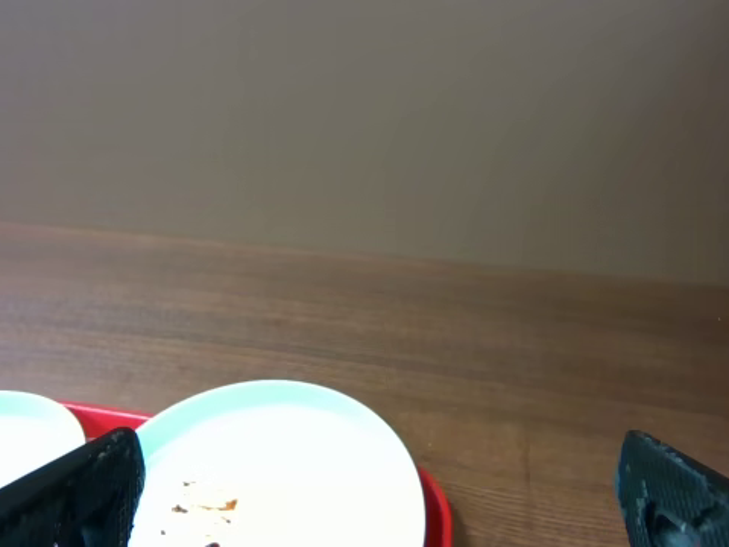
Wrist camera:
Q: Check the photo: how much farther is the spot at pixel x=681, y=269 than the spot at pixel x=350, y=336?
A: Approximately 12.2cm
